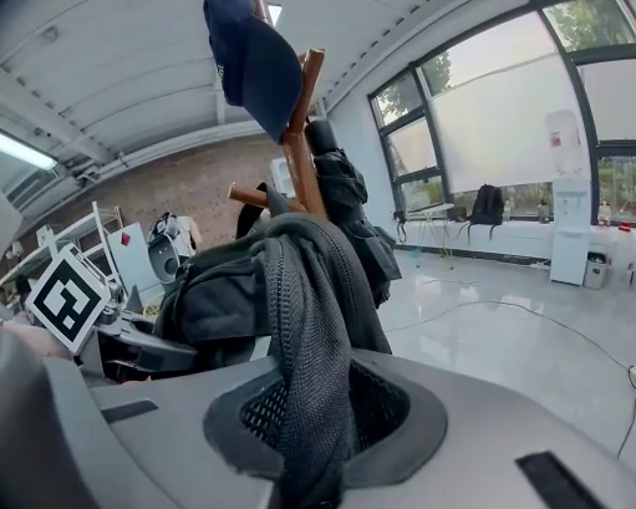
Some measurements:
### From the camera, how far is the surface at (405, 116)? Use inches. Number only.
81.6

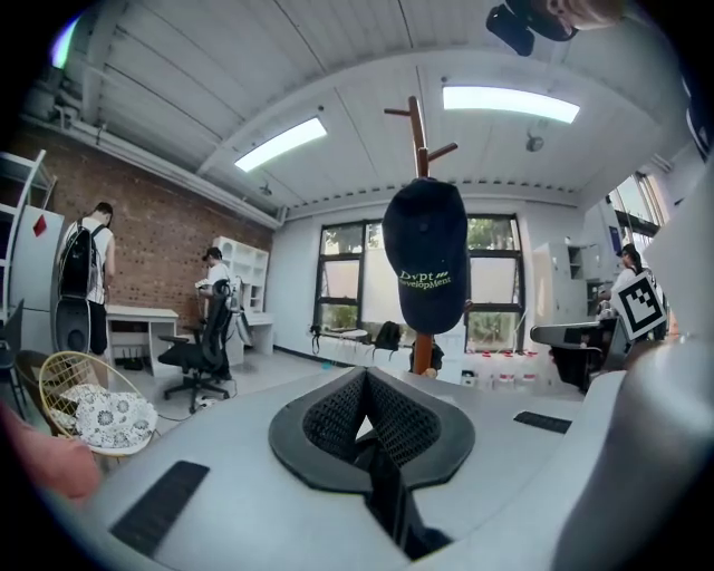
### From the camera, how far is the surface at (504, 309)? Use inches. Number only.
81.2

